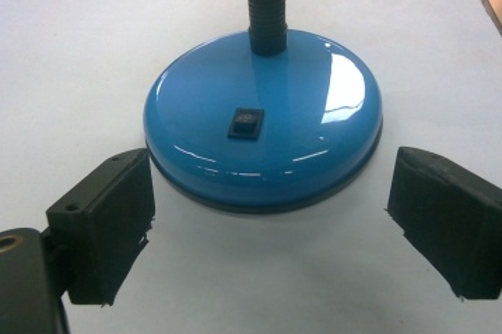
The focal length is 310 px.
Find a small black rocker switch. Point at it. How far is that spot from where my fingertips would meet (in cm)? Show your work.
Where the fingertips would meet: pixel (273, 185), depth ~ 11.2 cm
Small black rocker switch: pixel (245, 122), depth ~ 15.2 cm
Forward = object depth - fingertip depth = 15.2 - 11.2 = 4.0 cm
Right of the fingertips ~ -1.1 cm
Down from the fingertips ~ -2.9 cm
Total distance = sqrt(forward**2 + right**2 + down**2) = sqrt(4.0**2 + (-1.1)**2 + (-2.9)**2) = 5.1 cm
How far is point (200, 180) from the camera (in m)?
0.145
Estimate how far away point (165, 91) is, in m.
0.176
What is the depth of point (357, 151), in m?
0.149
